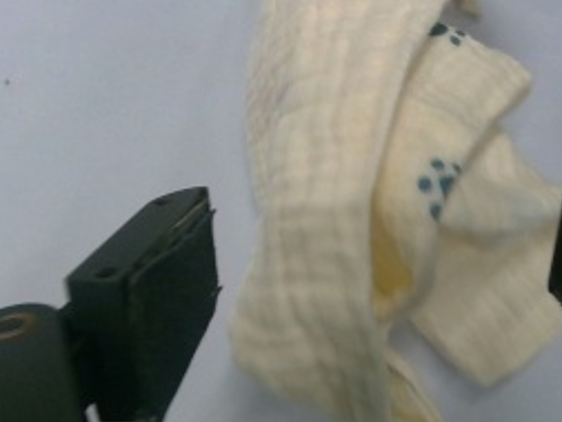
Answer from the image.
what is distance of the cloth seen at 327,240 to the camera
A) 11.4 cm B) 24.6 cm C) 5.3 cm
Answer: A)
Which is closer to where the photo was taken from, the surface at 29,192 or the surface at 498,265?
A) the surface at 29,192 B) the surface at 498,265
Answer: B)
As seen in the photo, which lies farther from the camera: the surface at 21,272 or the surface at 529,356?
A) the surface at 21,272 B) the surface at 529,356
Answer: A)
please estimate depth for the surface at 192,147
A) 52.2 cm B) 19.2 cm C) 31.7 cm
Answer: B)
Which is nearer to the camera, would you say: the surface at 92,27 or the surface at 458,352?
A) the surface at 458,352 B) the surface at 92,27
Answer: A)
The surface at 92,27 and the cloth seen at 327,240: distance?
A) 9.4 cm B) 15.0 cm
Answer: B)
